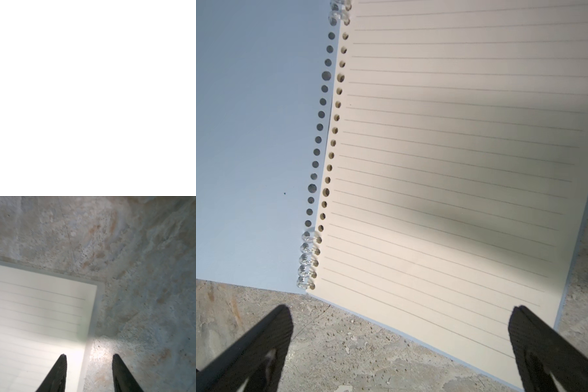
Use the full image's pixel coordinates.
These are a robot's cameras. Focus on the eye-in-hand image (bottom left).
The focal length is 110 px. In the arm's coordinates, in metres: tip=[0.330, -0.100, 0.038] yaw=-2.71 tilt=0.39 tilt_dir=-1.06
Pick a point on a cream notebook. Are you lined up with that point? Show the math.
Cream notebook: at (2, 315)
Where the gripper would land: (90, 340)
Error right in the picture ≈ -0.098 m
Error up in the picture ≈ 0.028 m
Picture right, in the arm's axes = (cos(yaw), sin(yaw)) = (cos(-2.71), sin(-2.71)) = (-0.908, -0.418)
Picture up, in the arm's axes = (-sin(yaw), cos(yaw)) = (0.418, -0.908)
Move = error right × picture right + error up × picture up = -0.098 × (-0.908, -0.418) + 0.028 × (0.418, -0.908) = (0.101, 0.016) m
Goal = tip + move = (0.330, -0.100) + (0.101, 0.016) = (0.431, -0.084) m
Distance to move = √(0.101² + 0.016²) = 0.102 m
Lined up (within 0.02 m)? 0.102 ≥ 0.02, so no
